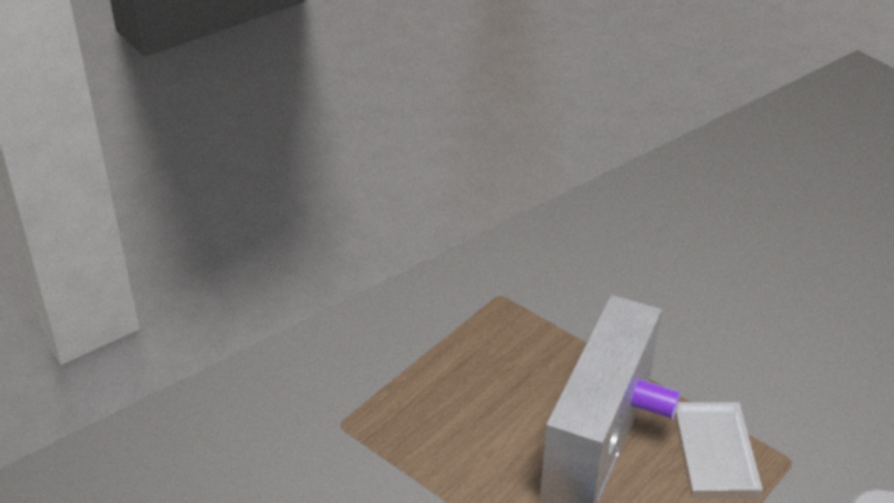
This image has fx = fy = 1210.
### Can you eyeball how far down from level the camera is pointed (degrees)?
Approx. 40°.

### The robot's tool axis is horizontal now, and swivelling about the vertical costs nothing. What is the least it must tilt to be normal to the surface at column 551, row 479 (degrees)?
Approx. 0°.

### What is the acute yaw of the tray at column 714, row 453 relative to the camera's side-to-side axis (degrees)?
Approx. 89°.

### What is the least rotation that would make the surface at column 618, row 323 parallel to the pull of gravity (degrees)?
Approx. 90°.

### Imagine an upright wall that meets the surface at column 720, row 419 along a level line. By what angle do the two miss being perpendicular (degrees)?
Approx. 0°.

